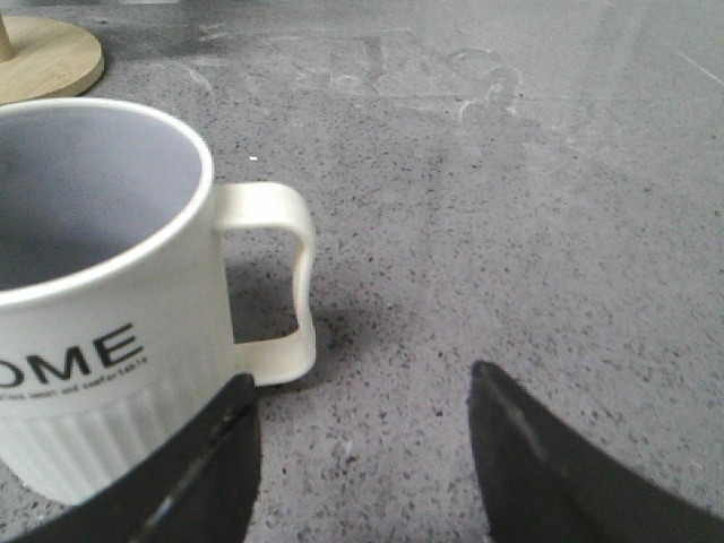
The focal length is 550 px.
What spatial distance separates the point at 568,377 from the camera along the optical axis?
0.206 metres

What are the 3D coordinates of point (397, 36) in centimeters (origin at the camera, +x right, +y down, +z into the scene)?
(2.5, -18.1, 45.2)

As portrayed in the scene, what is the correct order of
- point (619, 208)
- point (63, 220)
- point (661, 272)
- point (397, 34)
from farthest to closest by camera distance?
point (397, 34), point (619, 208), point (661, 272), point (63, 220)

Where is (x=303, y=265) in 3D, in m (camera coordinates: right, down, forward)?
(-0.018, 0.002, 0.161)

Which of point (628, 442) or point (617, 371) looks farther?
point (617, 371)

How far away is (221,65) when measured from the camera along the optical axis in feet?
1.301

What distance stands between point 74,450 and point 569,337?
0.175 m

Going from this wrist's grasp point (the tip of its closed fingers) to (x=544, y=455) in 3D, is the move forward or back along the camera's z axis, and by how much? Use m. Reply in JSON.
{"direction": "back", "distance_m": 0.038}

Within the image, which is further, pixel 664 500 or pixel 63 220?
pixel 63 220

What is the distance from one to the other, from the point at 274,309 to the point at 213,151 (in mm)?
128

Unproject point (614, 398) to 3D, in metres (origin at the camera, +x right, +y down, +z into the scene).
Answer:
(0.089, 0.050, 0.200)

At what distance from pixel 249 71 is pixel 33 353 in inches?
12.50

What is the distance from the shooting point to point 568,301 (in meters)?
0.236

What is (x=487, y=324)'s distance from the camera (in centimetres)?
22.5

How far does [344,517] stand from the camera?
165mm

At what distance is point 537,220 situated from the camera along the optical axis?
0.911ft

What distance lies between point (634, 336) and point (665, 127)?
19.3 centimetres

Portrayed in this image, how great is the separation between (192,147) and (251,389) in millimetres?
72

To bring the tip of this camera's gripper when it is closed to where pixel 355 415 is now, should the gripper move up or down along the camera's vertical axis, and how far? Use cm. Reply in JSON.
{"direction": "down", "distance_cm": 2.2}

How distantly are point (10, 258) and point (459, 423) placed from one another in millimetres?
151

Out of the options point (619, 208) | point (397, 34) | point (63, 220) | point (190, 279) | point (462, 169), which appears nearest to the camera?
point (190, 279)

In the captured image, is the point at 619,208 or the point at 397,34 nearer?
the point at 619,208

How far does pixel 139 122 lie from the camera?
0.508 ft

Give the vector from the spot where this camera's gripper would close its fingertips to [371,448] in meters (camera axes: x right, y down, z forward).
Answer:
(0.001, 0.030, 0.065)

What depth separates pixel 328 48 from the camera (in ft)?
1.405

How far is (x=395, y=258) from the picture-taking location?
0.252m

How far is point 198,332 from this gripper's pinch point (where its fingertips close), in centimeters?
5.5
